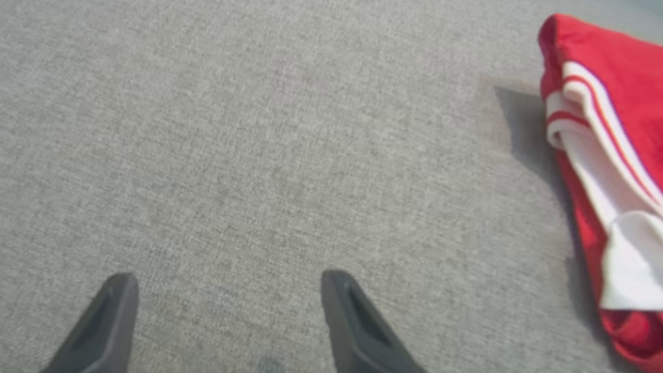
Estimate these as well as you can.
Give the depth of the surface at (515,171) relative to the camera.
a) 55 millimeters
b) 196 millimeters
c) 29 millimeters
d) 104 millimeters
b) 196 millimeters
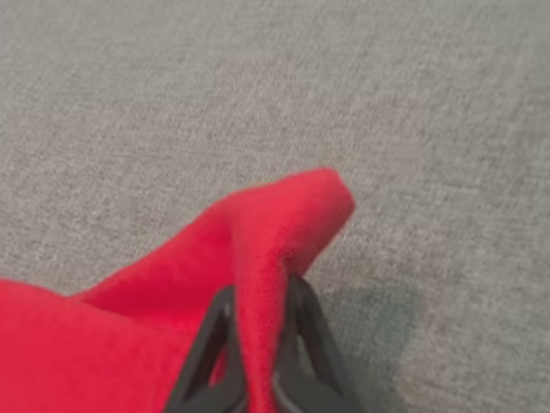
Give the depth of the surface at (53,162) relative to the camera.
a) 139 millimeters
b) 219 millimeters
b) 219 millimeters
